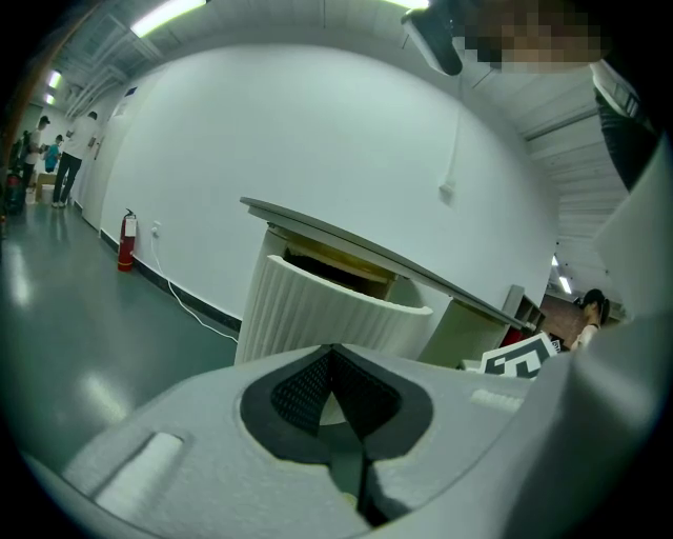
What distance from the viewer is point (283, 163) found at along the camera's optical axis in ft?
2.38

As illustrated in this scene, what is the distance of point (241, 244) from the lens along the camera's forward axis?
0.78 metres

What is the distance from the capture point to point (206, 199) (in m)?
0.73

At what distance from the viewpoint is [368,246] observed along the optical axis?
0.18 meters

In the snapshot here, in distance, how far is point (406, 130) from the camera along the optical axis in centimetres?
71.7

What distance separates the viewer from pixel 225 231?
2.514 feet

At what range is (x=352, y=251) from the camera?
19.1 centimetres

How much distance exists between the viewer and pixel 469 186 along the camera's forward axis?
0.79 m

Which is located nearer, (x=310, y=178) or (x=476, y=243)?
(x=310, y=178)

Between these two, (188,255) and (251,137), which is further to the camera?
(188,255)

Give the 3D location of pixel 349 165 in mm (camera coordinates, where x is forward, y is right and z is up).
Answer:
(746, 71, 535)

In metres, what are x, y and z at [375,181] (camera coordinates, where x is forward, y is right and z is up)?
(0.764, 0.210, 0.456)

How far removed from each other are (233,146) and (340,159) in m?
0.62

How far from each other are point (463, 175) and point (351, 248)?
114.3cm

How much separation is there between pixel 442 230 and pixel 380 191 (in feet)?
1.43

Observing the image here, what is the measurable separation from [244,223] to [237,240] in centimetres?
10.1

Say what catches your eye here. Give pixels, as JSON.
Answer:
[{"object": "drawer", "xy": [326, 306]}, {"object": "red fire extinguisher", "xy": [126, 253]}]
